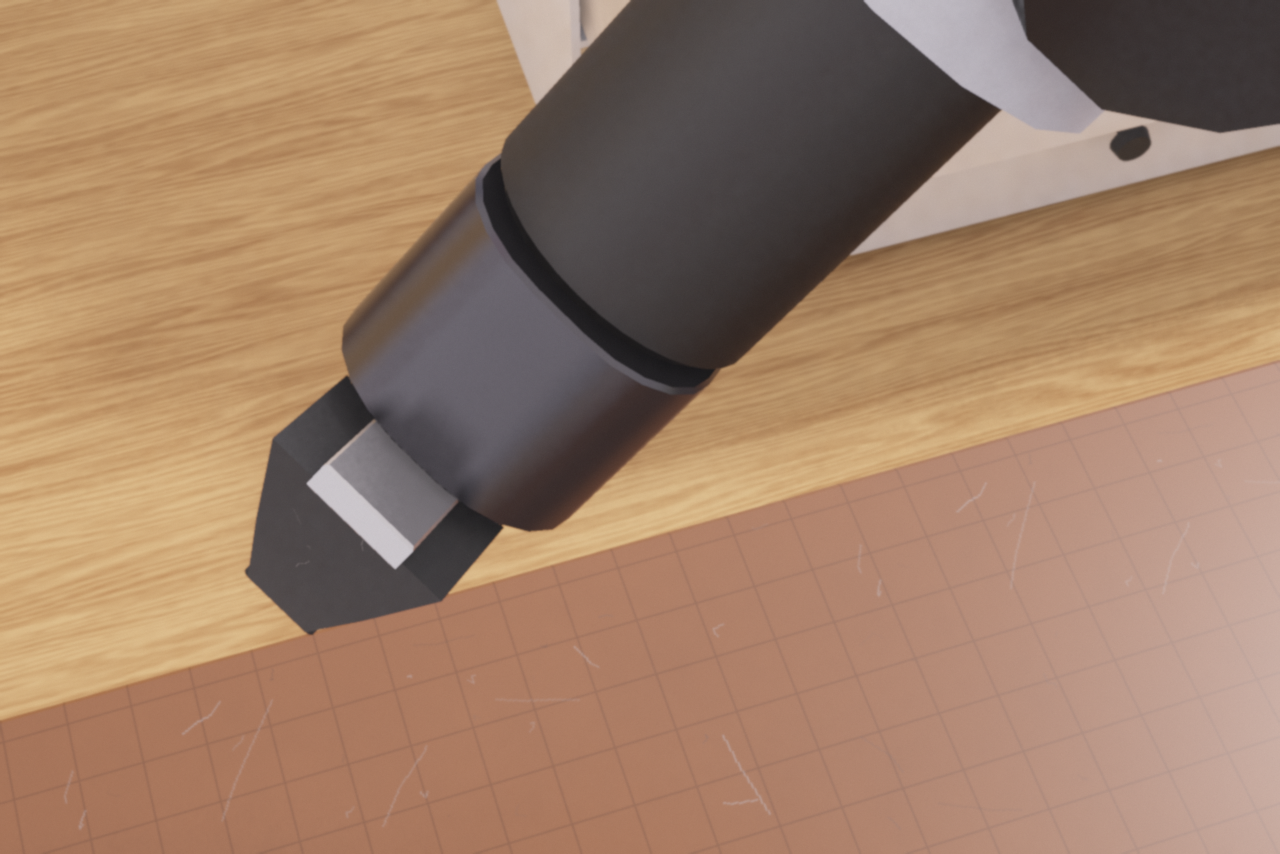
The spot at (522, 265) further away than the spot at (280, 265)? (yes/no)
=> No
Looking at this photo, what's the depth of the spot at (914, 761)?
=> 22.6 inches or so.
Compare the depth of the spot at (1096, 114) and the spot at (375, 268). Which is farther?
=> The spot at (375, 268) is deeper.
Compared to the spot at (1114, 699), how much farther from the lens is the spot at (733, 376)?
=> About 34.6 inches.
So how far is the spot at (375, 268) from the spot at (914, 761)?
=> I'd say 38.9 inches.
